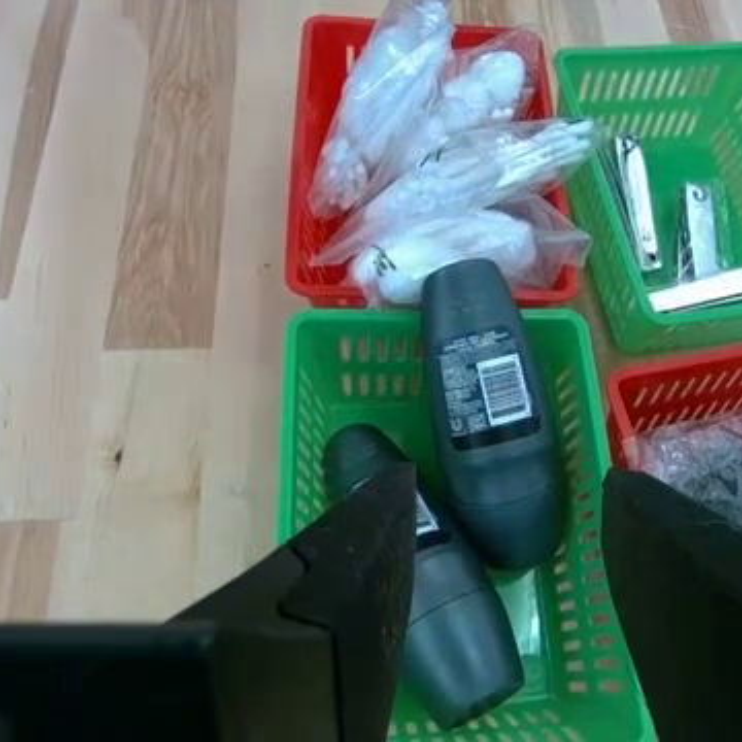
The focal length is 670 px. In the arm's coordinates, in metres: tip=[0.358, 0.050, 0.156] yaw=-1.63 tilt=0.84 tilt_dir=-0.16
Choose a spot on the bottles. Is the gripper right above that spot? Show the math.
Bottles: at (508, 541)
Going straight down, the gripper lands at: (435, 603)
Error right in the picture ≈ 0.026 m
Error up in the picture ≈ 0.024 m
Picture right, in the arm's axes = (cos(yaw), sin(yaw)) = (cos(-1.63), sin(-1.63)) = (-0.059, -0.998)
Picture up, in the arm's axes = (-sin(yaw), cos(yaw)) = (0.998, -0.059)
Move = error right * picture right + error up * picture up = 0.026 * (-0.059, -0.998) + 0.024 * (0.998, -0.059) = (0.022, -0.027) m
Goal = tip + move = (0.358, 0.050) + (0.022, -0.027) = (0.380, 0.023) m
Distance to move = sqrt(0.022^2 + (-0.027)^2) = 0.035 m
Lined up (within 0.02 m)? 0.035 >= 0.02, so no
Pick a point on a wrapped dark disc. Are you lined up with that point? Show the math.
Wrapped dark disc: at (724, 473)
Going straight down, the gripper lands at: (435, 603)
Error right in the picture ≈ 0.106 m
Error up in the picture ≈ 0.047 m
Picture right, in the arm's axes = (cos(yaw), sin(yaw)) = (cos(-1.63), sin(-1.63)) = (-0.059, -0.998)
Picture up, in the arm's axes = (-sin(yaw), cos(yaw)) = (0.998, -0.059)
Move = error right * picture right + error up * picture up = 0.106 * (-0.059, -0.998) + 0.047 * (0.998, -0.059) = (0.041, -0.109) m
Goal = tip + move = (0.358, 0.050) + (0.041, -0.109) = (0.399, -0.059) m
Distance to move = sqrt(0.041^2 + (-0.109)^2) = 0.116 m
Lined up (within 0.02 m)? 0.116 >= 0.02, so no
